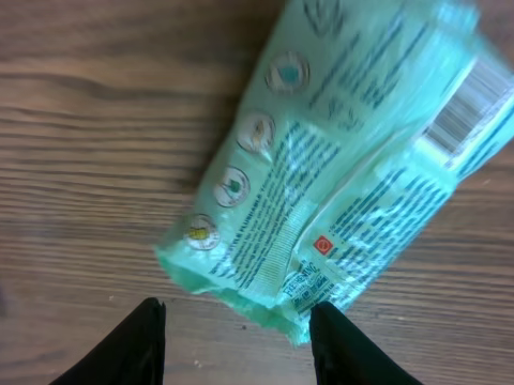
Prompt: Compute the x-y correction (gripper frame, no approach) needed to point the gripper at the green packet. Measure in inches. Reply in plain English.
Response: The offset is 1.4 inches to the right and 2.2 inches up.

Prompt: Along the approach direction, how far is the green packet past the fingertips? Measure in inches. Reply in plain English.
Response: 0.7 inches ahead.

